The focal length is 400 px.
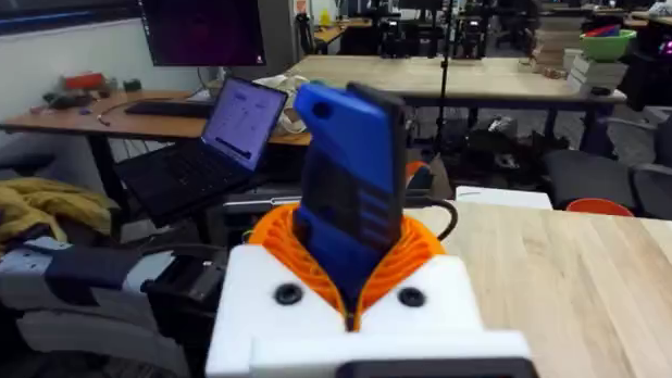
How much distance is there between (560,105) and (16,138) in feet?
7.95

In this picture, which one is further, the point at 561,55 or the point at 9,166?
the point at 561,55

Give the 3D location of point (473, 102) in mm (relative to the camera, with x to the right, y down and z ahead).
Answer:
(675, -426, 1939)

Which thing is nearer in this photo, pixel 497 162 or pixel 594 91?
pixel 594 91

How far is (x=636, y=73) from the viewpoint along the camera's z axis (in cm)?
334.1

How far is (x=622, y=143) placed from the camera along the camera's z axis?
263.7 cm

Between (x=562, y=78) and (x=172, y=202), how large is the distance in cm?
203.8

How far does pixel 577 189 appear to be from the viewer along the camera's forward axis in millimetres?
1299

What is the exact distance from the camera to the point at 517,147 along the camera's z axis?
2118mm

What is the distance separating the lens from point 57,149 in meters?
1.93

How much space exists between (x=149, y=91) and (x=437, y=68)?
159.8 cm

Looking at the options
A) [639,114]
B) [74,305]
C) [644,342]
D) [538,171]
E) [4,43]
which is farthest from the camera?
[639,114]

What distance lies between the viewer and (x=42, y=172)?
187.8 centimetres

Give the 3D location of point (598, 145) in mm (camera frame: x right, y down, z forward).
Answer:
(1149, -193, 1722)

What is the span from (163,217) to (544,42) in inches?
83.63

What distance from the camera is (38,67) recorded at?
181.2 centimetres

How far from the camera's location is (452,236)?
735mm

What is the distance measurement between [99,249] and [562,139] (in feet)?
6.96

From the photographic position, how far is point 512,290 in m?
0.61

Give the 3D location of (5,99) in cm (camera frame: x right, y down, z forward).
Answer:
(-139.8, -38.1, 169.7)

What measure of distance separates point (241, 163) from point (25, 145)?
1449 mm

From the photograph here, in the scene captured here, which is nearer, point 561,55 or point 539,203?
point 539,203

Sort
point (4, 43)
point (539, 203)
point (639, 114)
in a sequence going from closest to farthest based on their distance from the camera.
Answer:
1. point (539, 203)
2. point (4, 43)
3. point (639, 114)
